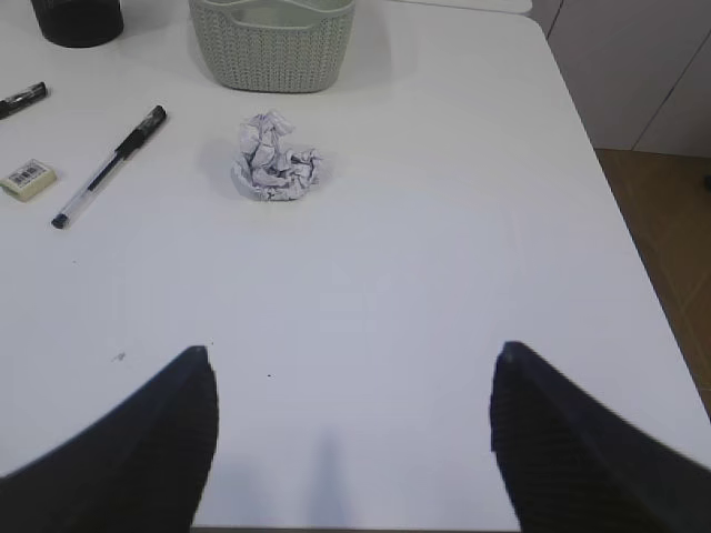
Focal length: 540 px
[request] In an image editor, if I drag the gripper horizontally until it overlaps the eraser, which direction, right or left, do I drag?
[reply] Left.
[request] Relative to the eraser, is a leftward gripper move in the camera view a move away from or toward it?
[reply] Toward.
